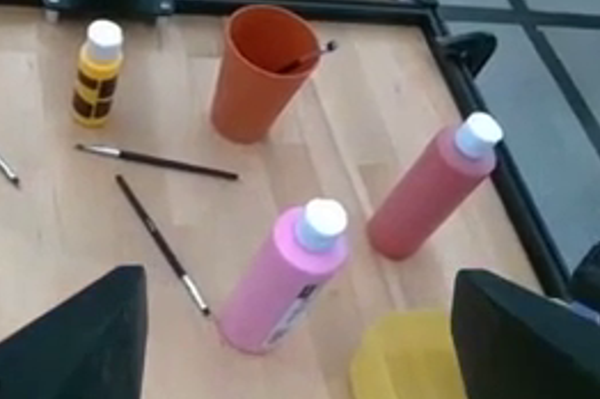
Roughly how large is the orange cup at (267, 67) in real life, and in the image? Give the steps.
Actual span ≈ 11.9 cm
Opposite edges: (255, 140), (277, 7)
Span in pixels = √((277 − 255)² + (140 − 7)²) = 135 px
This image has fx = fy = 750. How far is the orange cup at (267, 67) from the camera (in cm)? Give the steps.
Depth = focal length × actual span / span in pixels = 750 × 11.9 / 135 = 66.1 cm
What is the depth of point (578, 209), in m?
2.00
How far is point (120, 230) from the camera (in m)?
0.60
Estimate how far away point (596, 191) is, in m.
2.07
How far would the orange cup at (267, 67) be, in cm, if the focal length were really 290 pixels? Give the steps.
Depth = focal length × actual span / span in pixels = 290 × 11.9 / 135 = 25.6 cm
